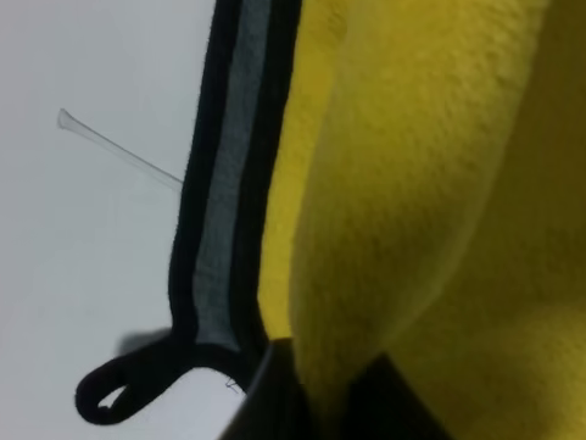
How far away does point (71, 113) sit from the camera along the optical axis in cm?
24.4

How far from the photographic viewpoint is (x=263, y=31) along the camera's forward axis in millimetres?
206

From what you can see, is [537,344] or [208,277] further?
[208,277]

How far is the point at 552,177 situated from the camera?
17.6 cm

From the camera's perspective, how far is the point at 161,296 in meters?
0.240

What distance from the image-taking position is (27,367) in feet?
0.867

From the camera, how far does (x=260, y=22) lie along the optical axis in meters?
0.206

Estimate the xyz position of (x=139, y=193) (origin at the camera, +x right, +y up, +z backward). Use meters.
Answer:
(-0.049, 0.009, -0.238)

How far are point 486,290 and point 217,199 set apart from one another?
3.32 inches

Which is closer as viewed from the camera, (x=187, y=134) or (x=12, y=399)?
(x=187, y=134)

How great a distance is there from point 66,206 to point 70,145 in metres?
0.021

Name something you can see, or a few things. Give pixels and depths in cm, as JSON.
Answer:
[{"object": "black piping", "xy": [254, 183], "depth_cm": 21.6}]

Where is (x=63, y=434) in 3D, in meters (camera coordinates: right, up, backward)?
(-0.080, -0.075, -0.261)

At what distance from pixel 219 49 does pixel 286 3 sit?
2.6 centimetres

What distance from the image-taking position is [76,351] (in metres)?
0.255

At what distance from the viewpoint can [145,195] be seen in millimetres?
237

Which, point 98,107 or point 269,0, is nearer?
point 269,0
